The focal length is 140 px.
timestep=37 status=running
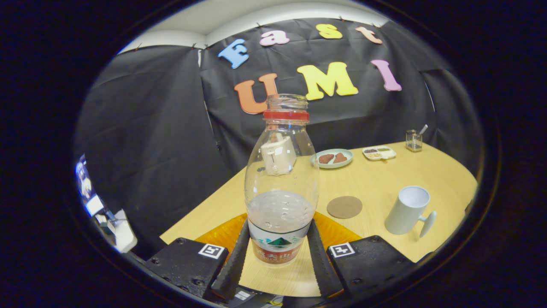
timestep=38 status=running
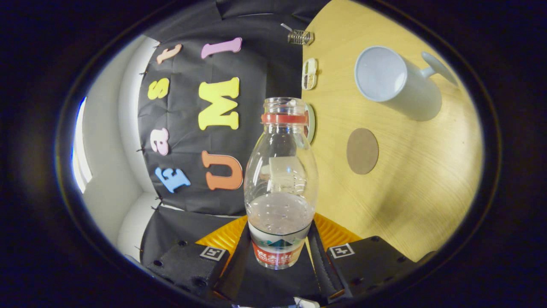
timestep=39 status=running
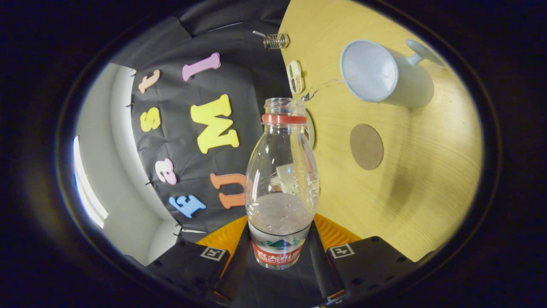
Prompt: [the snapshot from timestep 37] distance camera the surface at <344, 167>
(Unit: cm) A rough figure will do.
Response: 53 cm.

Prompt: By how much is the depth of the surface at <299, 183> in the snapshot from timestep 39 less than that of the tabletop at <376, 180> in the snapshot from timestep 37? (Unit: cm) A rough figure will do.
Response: 29 cm.

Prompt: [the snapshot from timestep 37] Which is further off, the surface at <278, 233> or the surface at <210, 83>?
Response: The surface at <210, 83>.

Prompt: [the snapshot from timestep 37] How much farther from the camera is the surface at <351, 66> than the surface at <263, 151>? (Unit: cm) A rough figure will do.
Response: 51 cm.

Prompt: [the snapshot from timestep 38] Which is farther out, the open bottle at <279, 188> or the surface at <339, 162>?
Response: The surface at <339, 162>.

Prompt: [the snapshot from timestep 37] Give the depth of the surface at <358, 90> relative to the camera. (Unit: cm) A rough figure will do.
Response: 65 cm.

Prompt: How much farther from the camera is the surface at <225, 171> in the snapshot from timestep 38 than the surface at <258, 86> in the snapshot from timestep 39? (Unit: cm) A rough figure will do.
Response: 20 cm.

